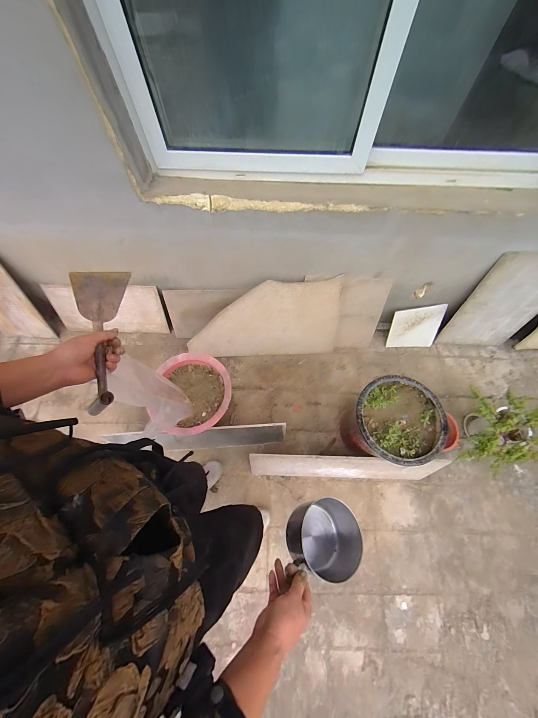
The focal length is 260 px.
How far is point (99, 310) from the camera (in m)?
0.435
